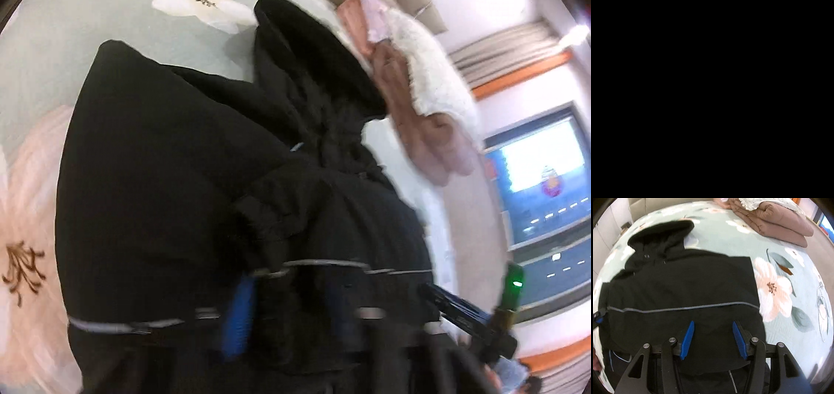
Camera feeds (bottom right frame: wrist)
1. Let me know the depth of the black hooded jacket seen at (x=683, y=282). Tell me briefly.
Close to 15.1 centimeters.
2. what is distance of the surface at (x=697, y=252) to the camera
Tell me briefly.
I'd estimate 20.1 centimeters.
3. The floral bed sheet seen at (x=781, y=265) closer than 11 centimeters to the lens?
No
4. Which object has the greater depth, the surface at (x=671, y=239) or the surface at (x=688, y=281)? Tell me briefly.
Looks like the surface at (x=671, y=239).
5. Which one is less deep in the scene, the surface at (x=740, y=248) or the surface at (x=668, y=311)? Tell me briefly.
It's the surface at (x=668, y=311).
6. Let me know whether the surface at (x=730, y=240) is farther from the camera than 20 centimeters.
Yes
